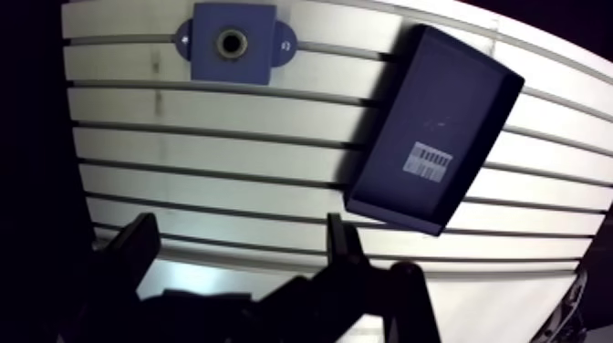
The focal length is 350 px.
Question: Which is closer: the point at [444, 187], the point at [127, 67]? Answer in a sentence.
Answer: Of the point at [444, 187] and the point at [127, 67], the lower depth value goes to the point at [127, 67].

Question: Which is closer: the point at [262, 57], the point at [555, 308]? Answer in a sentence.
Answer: Of the point at [262, 57] and the point at [555, 308], the lower depth value goes to the point at [262, 57].

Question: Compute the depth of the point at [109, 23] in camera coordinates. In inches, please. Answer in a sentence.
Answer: Along the camera's viewing axis, the point at [109, 23] is 11.7 in out.

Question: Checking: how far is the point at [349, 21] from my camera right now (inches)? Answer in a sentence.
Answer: The estimated depth of the point at [349, 21] from the camera is 12.0 in.

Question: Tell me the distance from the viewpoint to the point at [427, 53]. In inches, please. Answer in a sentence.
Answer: From the lens, the point at [427, 53] is about 12.3 in away.

